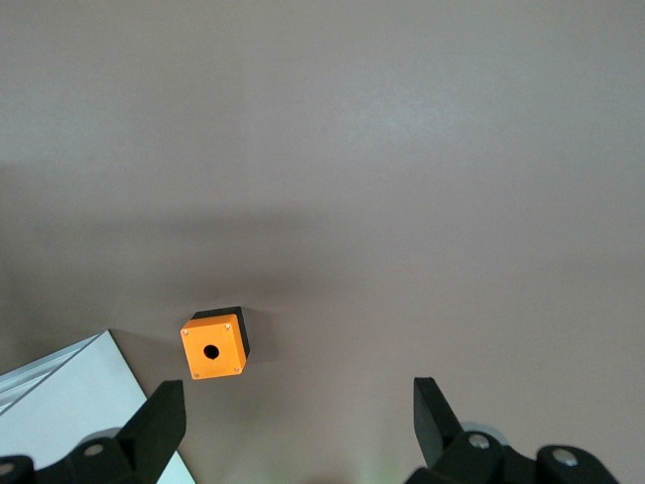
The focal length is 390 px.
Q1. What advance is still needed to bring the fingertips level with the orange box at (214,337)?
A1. Approximately 358 millimetres.

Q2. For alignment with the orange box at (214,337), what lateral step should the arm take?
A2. From here, 137 millimetres to the left.

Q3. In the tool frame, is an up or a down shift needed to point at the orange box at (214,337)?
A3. Move down.

